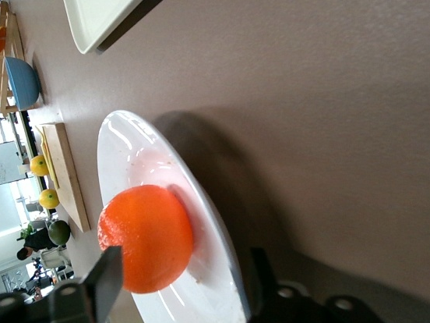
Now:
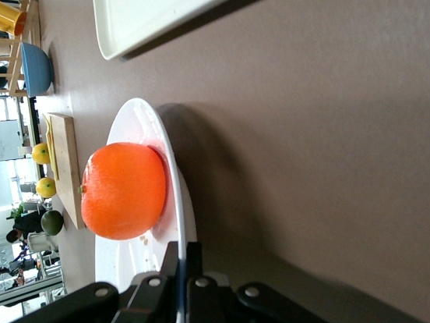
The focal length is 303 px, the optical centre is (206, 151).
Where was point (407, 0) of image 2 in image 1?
out of view
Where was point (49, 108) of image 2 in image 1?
[41, 120]
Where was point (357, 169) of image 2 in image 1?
[309, 99]
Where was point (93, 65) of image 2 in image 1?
[74, 64]
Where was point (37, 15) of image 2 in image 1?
[16, 29]
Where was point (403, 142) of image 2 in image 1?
[342, 61]
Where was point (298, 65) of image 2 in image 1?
[247, 13]
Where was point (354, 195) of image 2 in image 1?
[311, 124]
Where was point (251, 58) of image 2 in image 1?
[207, 18]
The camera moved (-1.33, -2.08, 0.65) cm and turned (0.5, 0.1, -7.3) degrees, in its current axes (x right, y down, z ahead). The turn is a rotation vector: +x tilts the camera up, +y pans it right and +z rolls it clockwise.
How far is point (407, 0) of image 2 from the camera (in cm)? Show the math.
Match in image 1: out of view, so can't triangulate
Estimated depth ≈ 9.0 cm
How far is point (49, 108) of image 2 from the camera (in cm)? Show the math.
Match in image 1: (41, 120)
Lens distortion: small
Without the rotation = (41, 120) rotated by (-0.5, -0.1, 7.3) degrees = (46, 102)
Shift in y = 102 - 108 = -6 px, too small to triangulate
Estimated depth ≈ 89.4 cm
